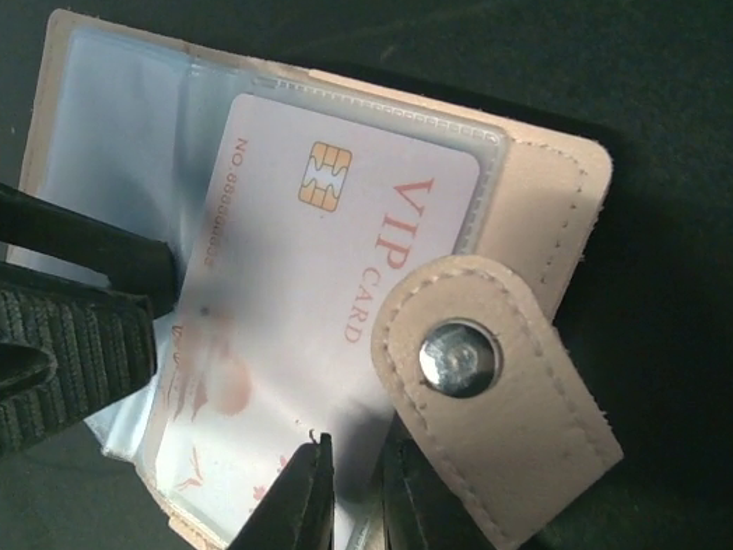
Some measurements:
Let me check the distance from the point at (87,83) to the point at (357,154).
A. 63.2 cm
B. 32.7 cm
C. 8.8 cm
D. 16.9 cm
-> C
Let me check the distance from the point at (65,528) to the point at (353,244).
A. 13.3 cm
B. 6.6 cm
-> A
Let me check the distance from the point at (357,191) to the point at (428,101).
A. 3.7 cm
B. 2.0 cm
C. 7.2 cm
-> B
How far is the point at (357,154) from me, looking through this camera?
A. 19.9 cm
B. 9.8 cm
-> B
